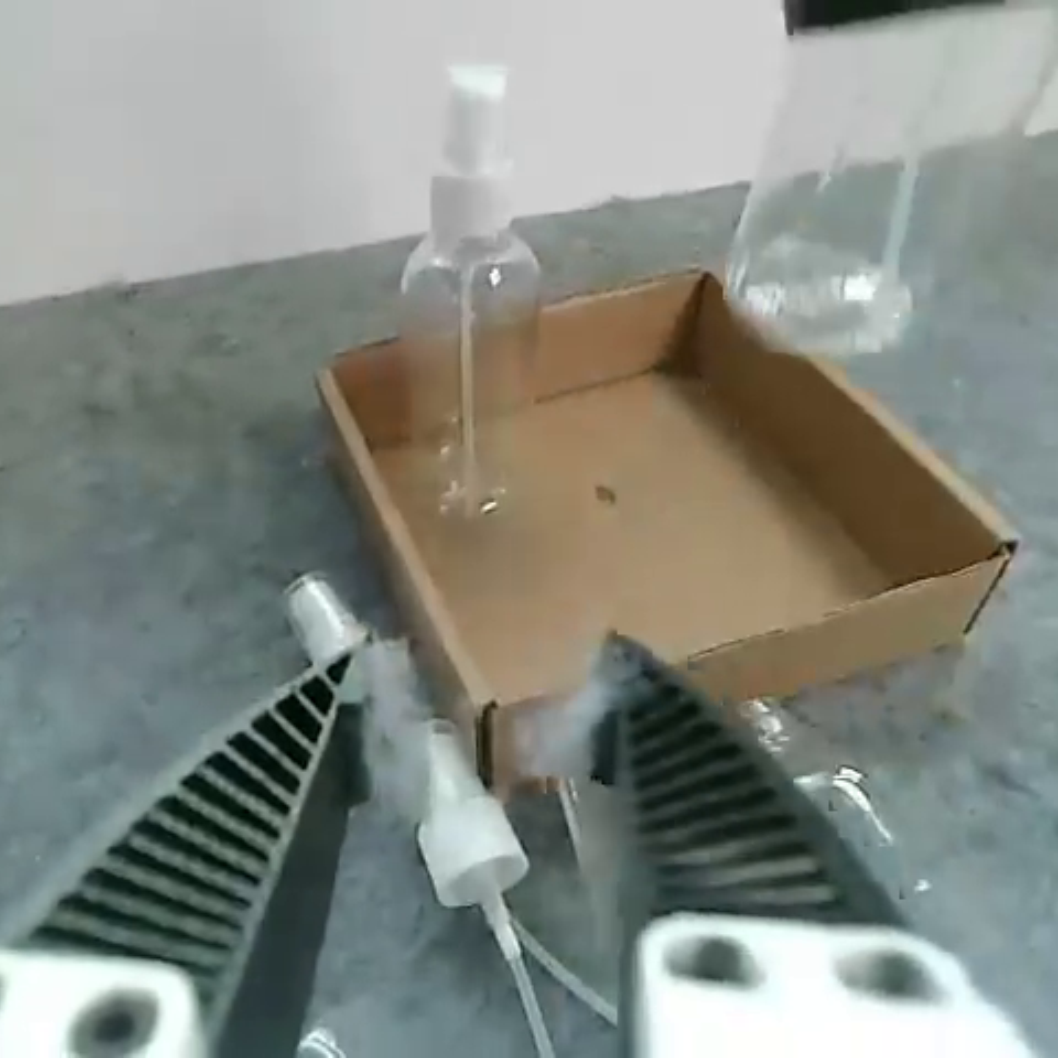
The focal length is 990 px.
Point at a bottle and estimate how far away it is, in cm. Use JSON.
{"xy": [472, 285], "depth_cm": 28.5}
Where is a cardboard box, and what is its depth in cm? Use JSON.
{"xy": [721, 505], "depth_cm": 34.1}
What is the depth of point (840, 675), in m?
0.289
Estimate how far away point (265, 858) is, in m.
0.098
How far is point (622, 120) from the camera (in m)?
0.460
